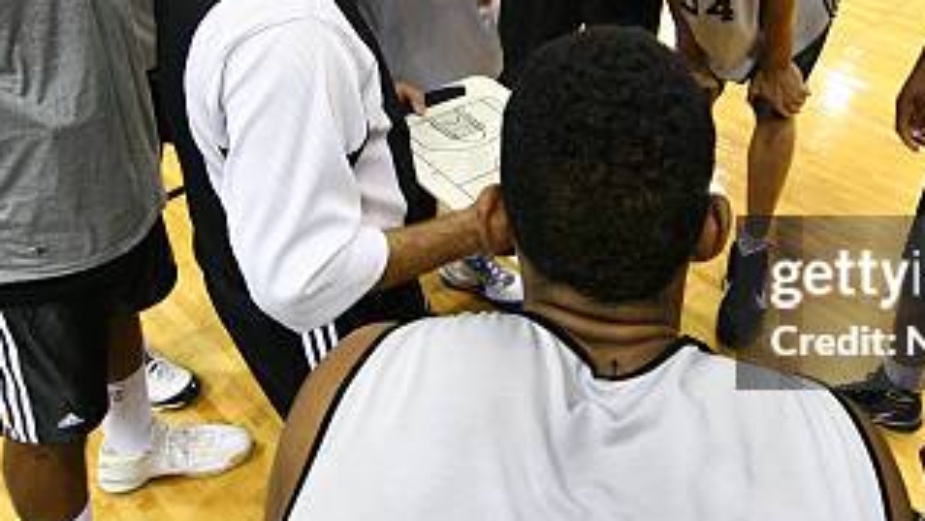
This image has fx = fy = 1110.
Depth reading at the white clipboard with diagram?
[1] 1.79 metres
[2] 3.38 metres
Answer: 1
